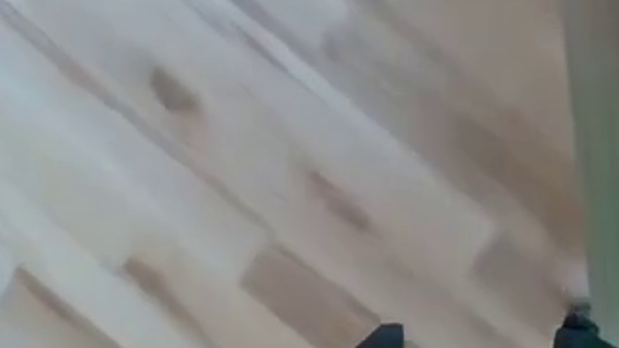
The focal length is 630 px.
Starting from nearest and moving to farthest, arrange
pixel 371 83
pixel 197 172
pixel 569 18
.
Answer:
1. pixel 569 18
2. pixel 371 83
3. pixel 197 172

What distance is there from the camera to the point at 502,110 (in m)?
0.337

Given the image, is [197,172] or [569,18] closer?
[569,18]

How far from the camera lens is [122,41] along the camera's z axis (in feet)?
1.321

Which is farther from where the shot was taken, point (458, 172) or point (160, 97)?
point (160, 97)

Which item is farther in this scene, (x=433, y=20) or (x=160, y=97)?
(x=160, y=97)

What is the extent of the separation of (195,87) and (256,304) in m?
0.135

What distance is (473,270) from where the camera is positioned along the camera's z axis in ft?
1.140

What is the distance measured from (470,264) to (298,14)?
0.563 ft

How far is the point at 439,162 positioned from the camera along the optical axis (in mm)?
350

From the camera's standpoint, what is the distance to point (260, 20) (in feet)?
1.231

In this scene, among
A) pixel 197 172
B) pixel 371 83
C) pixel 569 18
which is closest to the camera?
pixel 569 18

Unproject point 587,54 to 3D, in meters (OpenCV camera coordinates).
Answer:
(0.148, -0.065, 0.321)

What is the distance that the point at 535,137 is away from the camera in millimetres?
332

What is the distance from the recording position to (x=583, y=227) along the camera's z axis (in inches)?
12.87

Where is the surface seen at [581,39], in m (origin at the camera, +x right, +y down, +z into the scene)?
(0.145, -0.073, 0.321)

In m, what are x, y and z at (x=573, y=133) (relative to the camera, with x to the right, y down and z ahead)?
(0.144, -0.023, 0.326)

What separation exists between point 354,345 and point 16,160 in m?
0.243

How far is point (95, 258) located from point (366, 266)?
17.6 cm

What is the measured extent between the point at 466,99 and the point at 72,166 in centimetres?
24.7

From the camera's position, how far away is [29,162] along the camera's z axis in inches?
16.90

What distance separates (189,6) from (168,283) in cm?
16.7

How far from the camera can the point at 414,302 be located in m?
0.360
